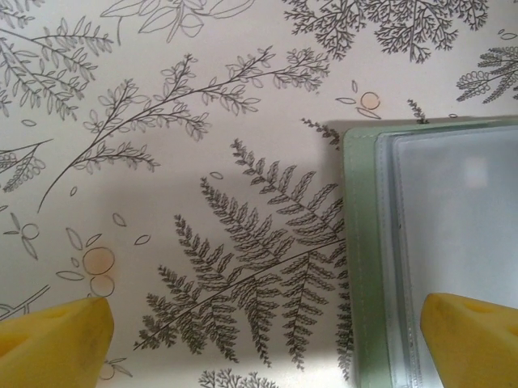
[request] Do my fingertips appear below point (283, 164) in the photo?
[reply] Yes.
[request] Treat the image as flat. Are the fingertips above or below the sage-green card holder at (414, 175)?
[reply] Below.
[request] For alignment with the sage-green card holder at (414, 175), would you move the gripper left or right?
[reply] Right.
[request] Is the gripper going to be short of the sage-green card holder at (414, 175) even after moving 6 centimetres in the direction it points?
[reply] No.
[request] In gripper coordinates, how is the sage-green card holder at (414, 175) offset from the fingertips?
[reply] 5.5 centimetres right, 2.7 centimetres up, 3.9 centimetres forward.
